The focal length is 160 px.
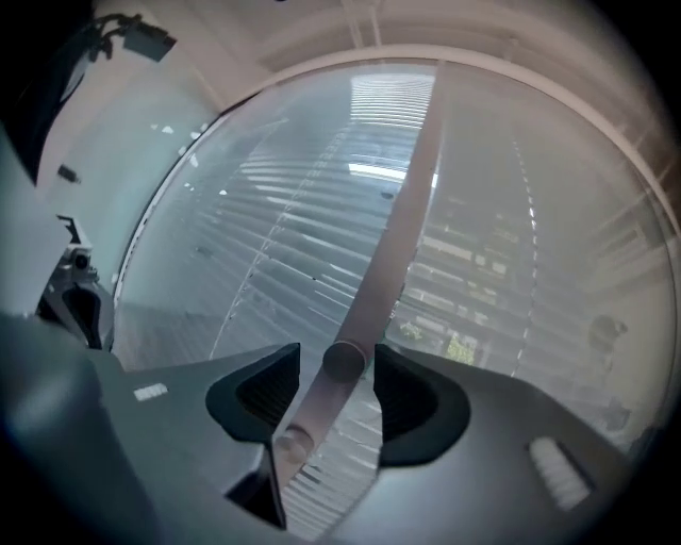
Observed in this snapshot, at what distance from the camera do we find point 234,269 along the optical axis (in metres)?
0.215

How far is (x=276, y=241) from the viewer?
0.698ft

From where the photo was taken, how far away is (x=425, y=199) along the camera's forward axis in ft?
0.449

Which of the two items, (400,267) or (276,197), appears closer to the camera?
(400,267)

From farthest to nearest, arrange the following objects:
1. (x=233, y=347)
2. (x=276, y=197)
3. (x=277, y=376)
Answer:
(x=276, y=197)
(x=233, y=347)
(x=277, y=376)

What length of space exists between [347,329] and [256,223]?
21.3 centimetres

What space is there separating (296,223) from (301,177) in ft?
0.306

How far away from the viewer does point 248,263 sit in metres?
0.211

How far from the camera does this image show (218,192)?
32.5 centimetres

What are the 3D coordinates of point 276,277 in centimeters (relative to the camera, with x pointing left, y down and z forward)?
(7.6, 1.5, 19.5)

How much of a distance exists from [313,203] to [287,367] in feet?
0.665

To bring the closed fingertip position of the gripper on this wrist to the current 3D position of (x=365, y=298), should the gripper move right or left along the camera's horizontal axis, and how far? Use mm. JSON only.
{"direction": "right", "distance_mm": 28}

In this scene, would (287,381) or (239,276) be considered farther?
(239,276)

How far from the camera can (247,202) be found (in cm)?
26.6

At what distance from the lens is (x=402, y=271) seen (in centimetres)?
11.8

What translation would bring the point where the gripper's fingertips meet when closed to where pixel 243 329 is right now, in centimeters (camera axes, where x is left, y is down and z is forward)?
(11.1, 2.8, 7.3)

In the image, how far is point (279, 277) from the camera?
0.634 ft

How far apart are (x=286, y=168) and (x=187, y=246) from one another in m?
0.282

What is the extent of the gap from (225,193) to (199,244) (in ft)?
0.429

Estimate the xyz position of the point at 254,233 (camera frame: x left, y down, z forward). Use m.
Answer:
(0.125, -0.048, 0.228)

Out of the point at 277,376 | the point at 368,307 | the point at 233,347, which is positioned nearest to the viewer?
the point at 277,376

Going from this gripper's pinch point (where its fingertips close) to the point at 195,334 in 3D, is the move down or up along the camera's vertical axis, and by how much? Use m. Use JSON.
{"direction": "down", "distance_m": 0.059}

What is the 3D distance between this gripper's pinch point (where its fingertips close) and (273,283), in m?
0.115

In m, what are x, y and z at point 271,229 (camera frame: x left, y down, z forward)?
(0.094, -0.052, 0.222)

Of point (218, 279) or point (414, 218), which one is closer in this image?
point (414, 218)

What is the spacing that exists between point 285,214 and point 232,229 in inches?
4.38

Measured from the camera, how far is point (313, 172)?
244 millimetres
